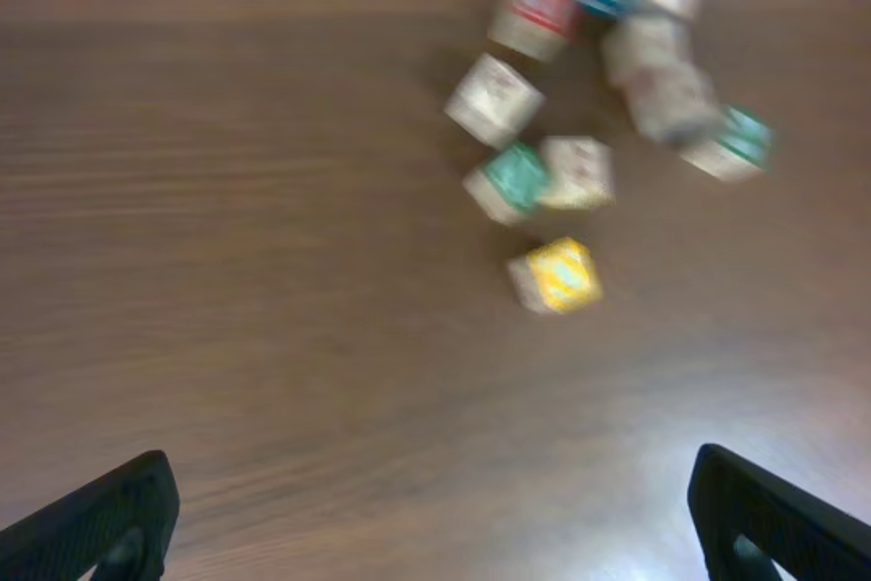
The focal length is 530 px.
Operator: With depth held fixed, what translation aligns the gripper with the green letter?
[1] 18 cm right, then 1 cm up [2] 18 cm left, then 1 cm up
Robot: 1
Operator: what's the forward distance to the yellow-faced cube from the fingertips along the tool axis
[1] 8 cm [2] 5 cm [3] 19 cm [4] 12 cm
Robot: 3
Operator: Where's the yellow-faced cube relative to the claw, left or right?
[1] right [2] left
Robot: 1
Operator: Along the approach axis only, how far from the fingertips to the green letter?
[1] 26 cm [2] 17 cm
Robot: 1
